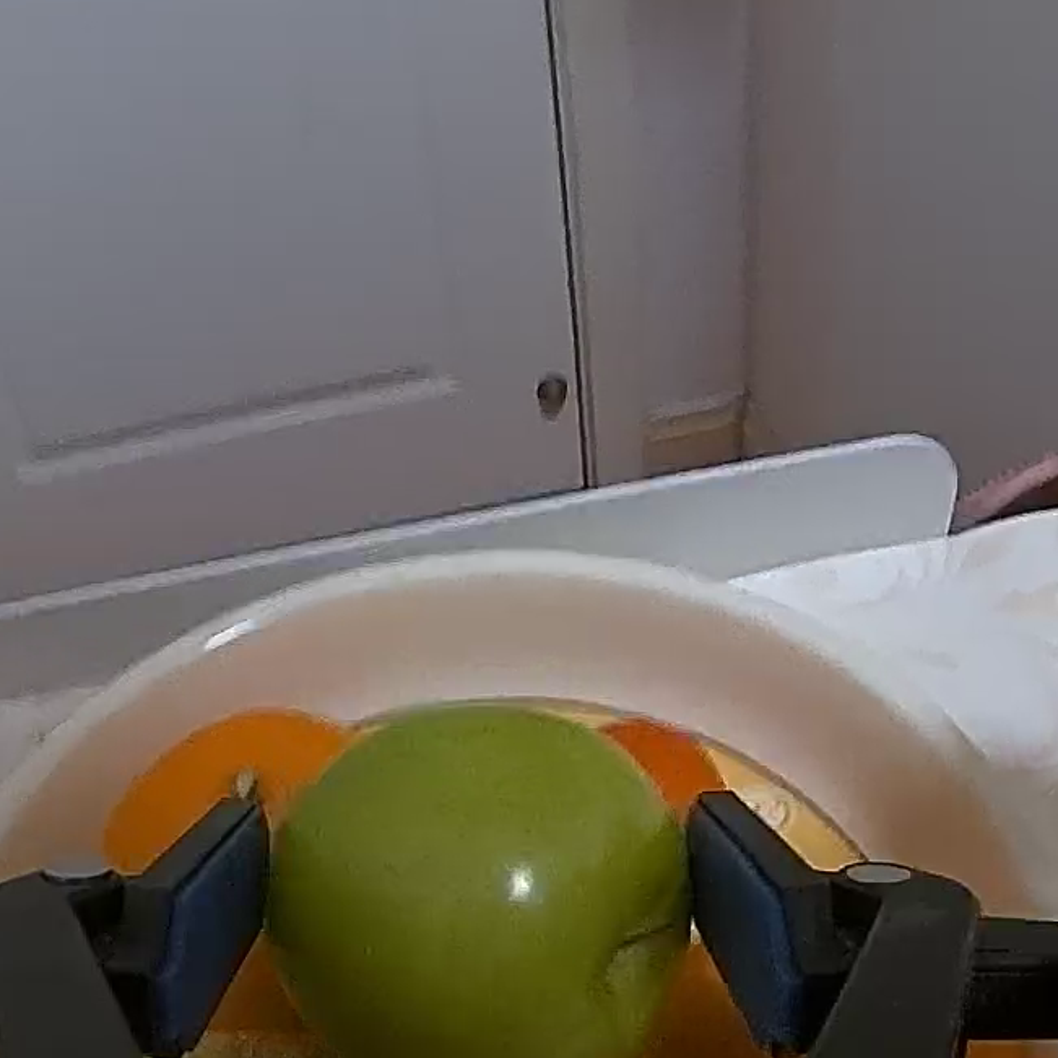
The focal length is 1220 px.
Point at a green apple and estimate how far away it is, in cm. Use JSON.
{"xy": [480, 901], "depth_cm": 12.1}
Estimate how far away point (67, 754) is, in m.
0.22
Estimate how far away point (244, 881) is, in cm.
13.0
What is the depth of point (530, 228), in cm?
119.7
